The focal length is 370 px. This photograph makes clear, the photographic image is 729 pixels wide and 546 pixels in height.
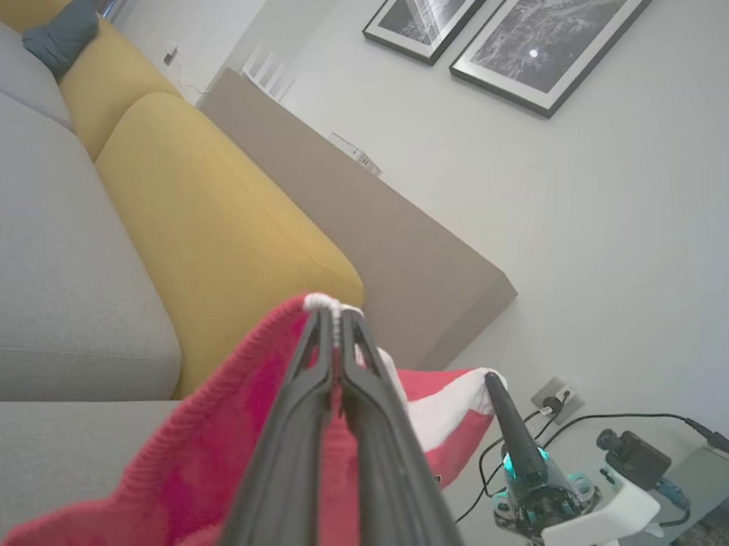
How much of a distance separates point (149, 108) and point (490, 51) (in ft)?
3.893

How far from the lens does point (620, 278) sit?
1.003m

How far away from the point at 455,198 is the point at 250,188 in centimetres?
68.4

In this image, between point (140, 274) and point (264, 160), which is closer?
point (140, 274)

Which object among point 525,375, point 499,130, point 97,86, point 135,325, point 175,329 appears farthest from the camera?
point 97,86

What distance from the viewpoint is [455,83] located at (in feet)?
4.549

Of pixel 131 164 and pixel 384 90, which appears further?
pixel 384 90

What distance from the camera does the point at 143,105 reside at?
1253mm

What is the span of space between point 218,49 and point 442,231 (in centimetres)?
146.8

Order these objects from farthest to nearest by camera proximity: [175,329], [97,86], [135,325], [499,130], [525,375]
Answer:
[97,86] → [499,130] → [525,375] → [175,329] → [135,325]

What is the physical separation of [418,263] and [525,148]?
57.8cm

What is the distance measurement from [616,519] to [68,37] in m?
2.479

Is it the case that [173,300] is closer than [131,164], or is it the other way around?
[173,300]

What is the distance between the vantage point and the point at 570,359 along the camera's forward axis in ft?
3.291

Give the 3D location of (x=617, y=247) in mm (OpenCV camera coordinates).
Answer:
(665, -66, 1024)

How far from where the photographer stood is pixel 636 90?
3.607 ft

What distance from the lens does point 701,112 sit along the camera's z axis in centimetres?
101.3

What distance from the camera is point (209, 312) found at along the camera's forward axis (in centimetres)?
78.3

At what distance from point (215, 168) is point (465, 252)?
0.672 metres

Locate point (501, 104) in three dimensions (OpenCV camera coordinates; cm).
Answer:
(45.0, -55.8, 128.3)

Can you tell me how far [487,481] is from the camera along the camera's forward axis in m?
0.886

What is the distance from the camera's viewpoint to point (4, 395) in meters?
0.451

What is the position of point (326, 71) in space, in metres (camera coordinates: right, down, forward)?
(-0.178, -0.923, 1.720)
